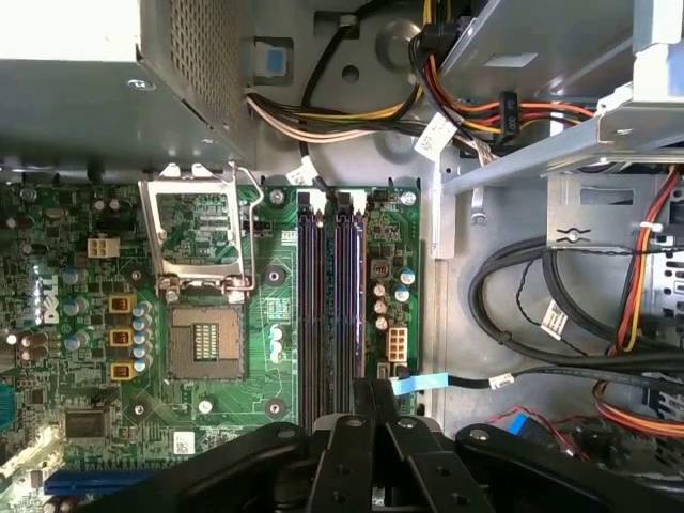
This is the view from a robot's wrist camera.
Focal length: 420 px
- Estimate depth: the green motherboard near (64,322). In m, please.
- 0.228 meters
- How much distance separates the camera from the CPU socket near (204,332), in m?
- 0.231 meters
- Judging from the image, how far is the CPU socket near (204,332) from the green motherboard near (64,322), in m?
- 0.076 meters
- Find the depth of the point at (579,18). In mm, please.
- 142 millimeters
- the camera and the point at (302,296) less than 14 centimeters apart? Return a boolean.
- false
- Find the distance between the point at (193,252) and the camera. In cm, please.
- 22.9 centimeters
